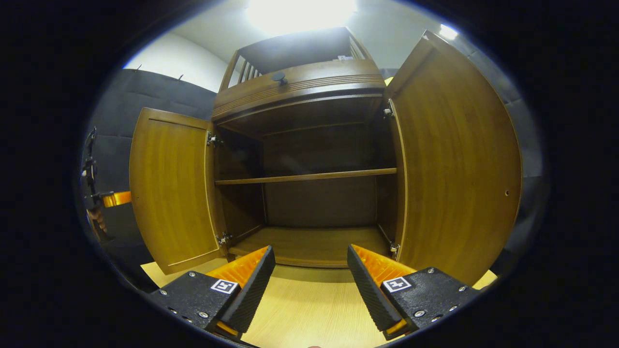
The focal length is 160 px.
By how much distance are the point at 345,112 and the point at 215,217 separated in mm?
581

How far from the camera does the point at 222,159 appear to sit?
0.47 m

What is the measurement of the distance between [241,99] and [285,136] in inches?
12.42

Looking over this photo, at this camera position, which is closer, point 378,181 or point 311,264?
point 311,264

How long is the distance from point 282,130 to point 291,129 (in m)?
0.04

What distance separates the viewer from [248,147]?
617mm

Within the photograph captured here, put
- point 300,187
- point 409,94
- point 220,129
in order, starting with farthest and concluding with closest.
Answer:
point 300,187 > point 220,129 > point 409,94

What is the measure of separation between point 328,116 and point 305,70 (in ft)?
0.66

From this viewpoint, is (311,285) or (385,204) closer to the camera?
(311,285)

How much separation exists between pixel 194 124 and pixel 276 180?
341mm

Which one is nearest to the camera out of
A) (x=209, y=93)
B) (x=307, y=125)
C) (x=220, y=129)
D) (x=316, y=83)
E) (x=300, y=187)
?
(x=316, y=83)

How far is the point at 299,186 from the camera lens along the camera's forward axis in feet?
2.38

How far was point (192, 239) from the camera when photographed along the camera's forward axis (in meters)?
0.33

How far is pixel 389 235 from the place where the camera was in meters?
0.42

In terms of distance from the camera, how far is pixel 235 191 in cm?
54.7

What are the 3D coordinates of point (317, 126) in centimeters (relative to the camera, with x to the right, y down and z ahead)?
(2.9, -25.0, 63.7)

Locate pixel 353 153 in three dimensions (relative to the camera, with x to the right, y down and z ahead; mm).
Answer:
(181, -116, 637)

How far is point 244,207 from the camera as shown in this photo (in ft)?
1.94

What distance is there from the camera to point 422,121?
191mm

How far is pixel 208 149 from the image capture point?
412 mm

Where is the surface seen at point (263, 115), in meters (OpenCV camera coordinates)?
(-0.146, -0.218, 0.426)

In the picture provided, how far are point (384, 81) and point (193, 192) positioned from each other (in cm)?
65.0
